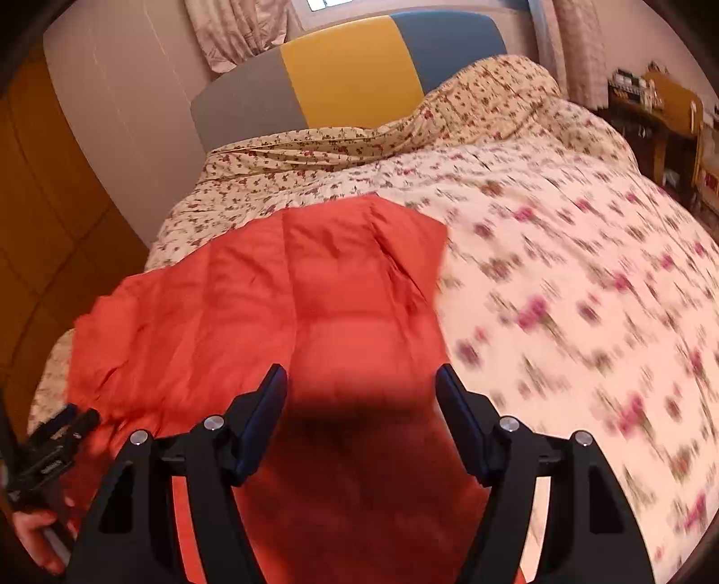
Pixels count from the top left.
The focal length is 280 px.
The camera is separated from the floral quilt at [562, 279] by 7.0 inches.
In this image, the depth of pixel [299, 201] is roughly 19.2 inches.
The 3D distance between pixel [492, 86] and the floral quilt at [562, 279] comes to 32.8 inches.
